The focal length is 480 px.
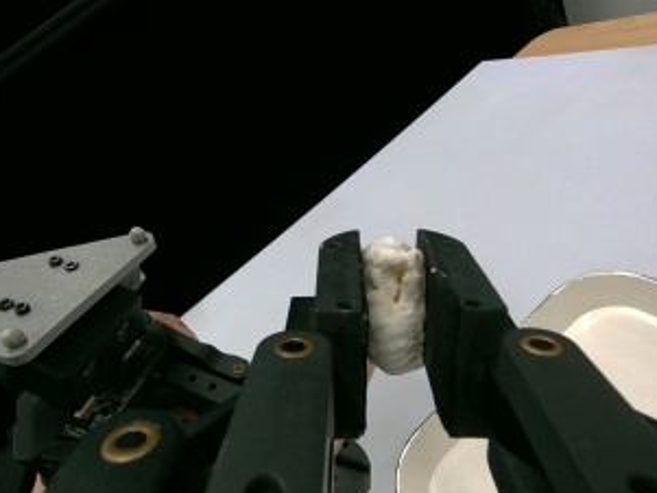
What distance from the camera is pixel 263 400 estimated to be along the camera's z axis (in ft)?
0.201

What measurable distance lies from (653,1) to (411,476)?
1102 millimetres

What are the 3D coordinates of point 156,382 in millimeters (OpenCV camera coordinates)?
(-67, 53, 187)

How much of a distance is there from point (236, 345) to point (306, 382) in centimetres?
35.8

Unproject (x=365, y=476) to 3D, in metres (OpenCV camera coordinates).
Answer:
(0.014, 0.083, 0.171)

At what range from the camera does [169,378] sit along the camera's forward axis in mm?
189

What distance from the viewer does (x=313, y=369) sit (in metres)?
0.067

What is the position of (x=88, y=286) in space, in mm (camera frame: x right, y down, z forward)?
(-75, 13, 150)

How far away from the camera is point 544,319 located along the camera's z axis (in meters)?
0.227

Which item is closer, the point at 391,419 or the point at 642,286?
the point at 642,286

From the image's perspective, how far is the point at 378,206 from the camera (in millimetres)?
450

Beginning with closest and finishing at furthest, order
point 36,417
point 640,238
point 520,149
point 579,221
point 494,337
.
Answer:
point 494,337, point 36,417, point 640,238, point 579,221, point 520,149

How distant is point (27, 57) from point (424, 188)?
2.693 ft

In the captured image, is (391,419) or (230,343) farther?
(230,343)

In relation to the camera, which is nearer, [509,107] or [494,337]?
[494,337]

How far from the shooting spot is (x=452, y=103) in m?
0.533

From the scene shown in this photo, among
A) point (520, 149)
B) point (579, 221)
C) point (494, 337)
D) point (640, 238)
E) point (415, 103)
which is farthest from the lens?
point (415, 103)

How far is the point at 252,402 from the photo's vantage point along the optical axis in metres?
0.061

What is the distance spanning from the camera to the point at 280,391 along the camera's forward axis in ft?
0.205

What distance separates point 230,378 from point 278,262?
0.290 m

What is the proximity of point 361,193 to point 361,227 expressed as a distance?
7.0 cm

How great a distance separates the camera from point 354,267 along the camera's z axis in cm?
9.4
